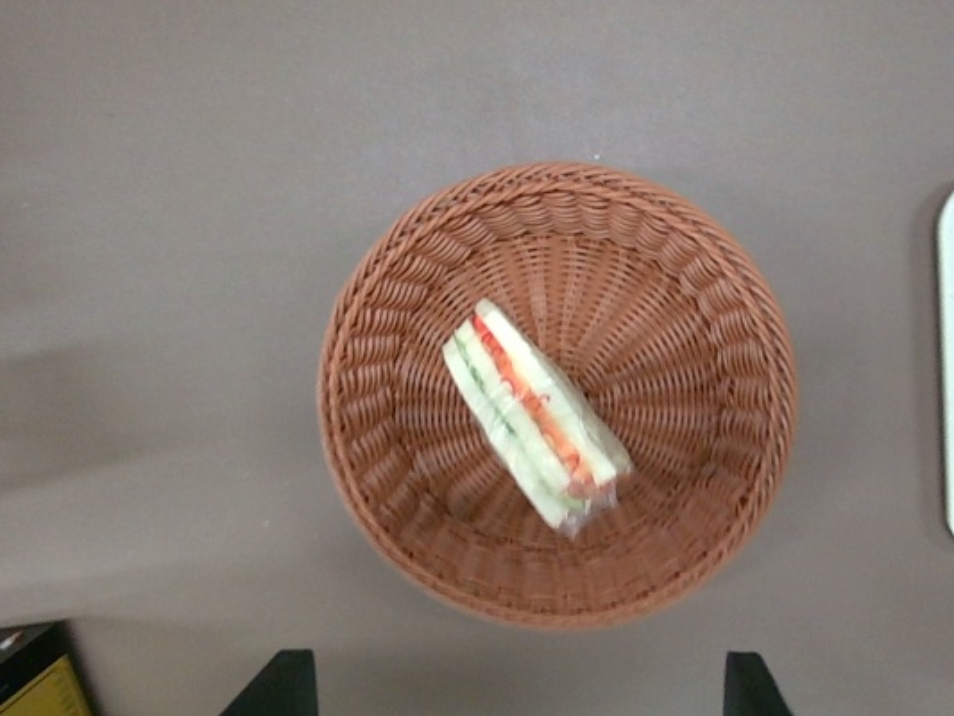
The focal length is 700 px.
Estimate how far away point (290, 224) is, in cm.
44.7
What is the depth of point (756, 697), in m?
0.124
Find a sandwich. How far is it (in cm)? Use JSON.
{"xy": [536, 439], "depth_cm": 37.9}
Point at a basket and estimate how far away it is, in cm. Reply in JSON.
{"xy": [725, 358], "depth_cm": 45.2}
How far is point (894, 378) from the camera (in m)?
0.477
